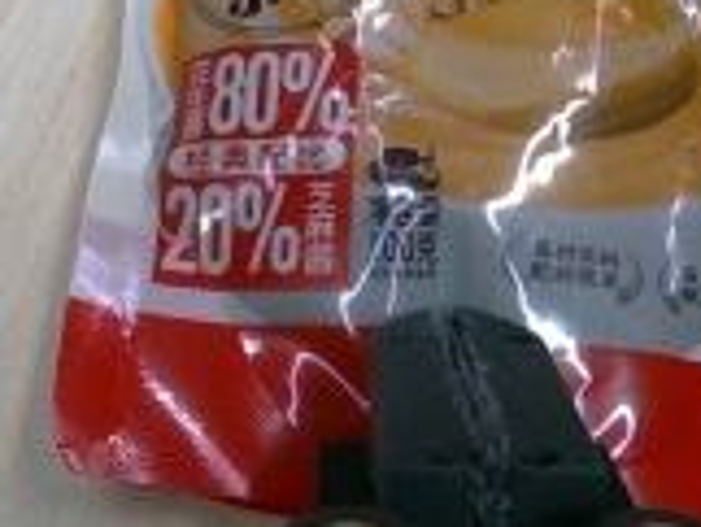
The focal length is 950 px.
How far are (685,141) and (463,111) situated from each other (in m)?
0.03

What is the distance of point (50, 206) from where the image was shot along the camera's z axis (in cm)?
12.0

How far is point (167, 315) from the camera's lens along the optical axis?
4.19 inches

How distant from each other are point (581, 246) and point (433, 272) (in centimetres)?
2.0

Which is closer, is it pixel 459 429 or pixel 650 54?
pixel 459 429

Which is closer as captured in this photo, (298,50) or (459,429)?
(459,429)

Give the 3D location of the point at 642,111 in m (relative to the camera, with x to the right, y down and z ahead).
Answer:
(0.035, -0.018, 0.113)

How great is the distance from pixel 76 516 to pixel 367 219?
47 mm

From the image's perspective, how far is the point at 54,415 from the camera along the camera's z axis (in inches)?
4.11

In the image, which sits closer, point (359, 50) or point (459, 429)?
point (459, 429)

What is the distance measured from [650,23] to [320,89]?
4.2 cm

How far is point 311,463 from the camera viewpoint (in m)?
0.10

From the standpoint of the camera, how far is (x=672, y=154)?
112 mm

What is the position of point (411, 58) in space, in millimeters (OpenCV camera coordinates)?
(7, -23, 111)

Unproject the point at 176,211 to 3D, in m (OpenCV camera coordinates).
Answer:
(-0.020, -0.006, 0.110)

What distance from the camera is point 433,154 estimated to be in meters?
0.11

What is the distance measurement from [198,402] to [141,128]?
0.04 m

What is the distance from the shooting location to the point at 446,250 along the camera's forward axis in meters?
0.10

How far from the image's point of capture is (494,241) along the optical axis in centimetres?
9.9

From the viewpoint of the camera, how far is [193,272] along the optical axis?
0.11 meters
